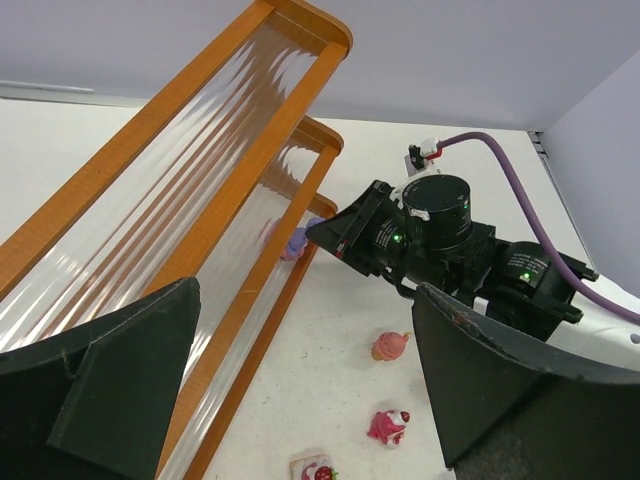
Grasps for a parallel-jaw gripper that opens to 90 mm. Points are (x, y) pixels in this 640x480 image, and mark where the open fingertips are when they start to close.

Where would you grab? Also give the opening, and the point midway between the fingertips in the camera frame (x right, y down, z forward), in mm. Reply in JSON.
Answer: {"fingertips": [[367, 426], [412, 425]], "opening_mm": 64, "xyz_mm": [95, 235, 508]}

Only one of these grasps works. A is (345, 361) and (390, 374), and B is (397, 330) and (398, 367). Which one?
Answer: B

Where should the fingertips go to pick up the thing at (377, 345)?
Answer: [[377, 328], [397, 367]]

